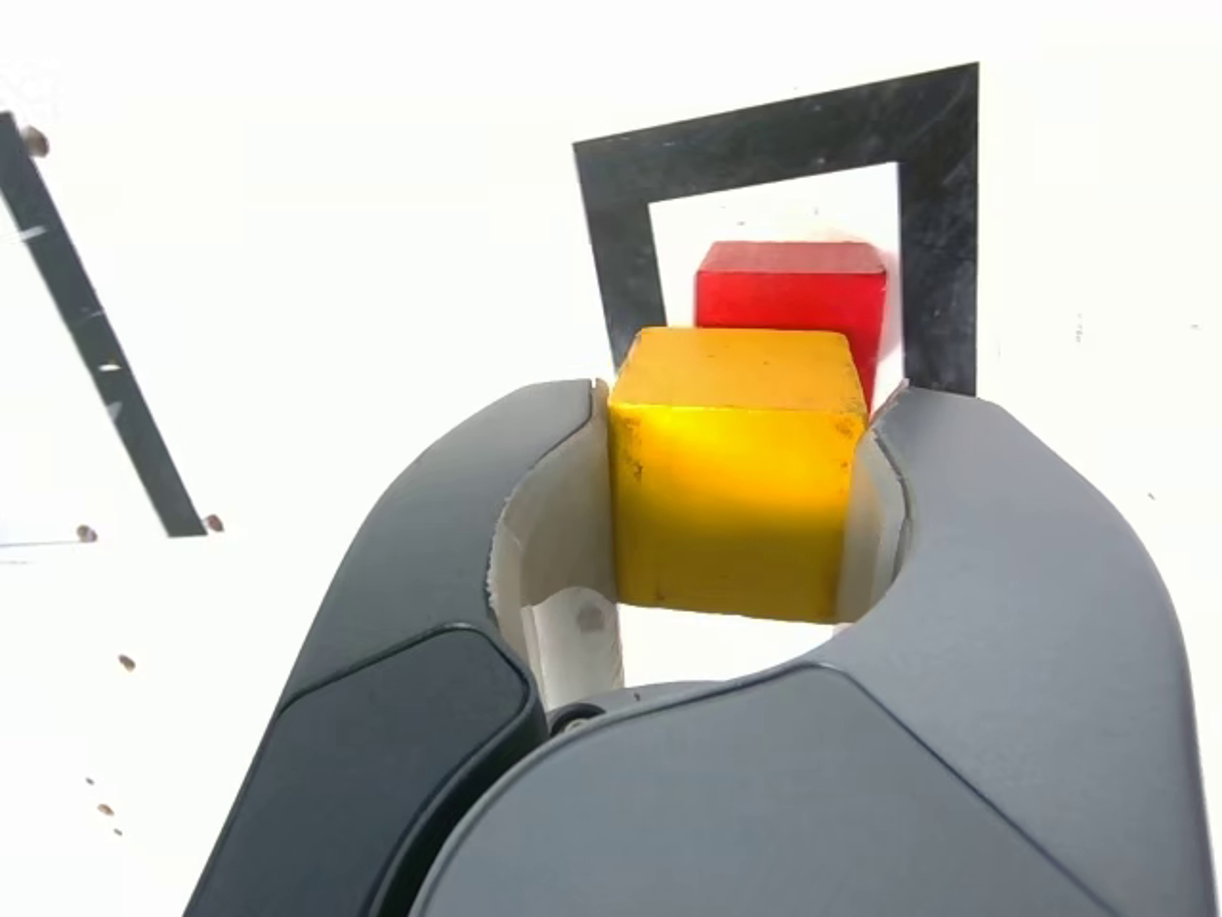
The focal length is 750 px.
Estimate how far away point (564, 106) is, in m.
0.190
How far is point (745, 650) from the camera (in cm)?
25.3
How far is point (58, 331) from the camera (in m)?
0.257
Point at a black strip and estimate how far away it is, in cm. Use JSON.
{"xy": [73, 287], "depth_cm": 24.8}
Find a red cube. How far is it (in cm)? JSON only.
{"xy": [753, 285], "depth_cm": 15.1}
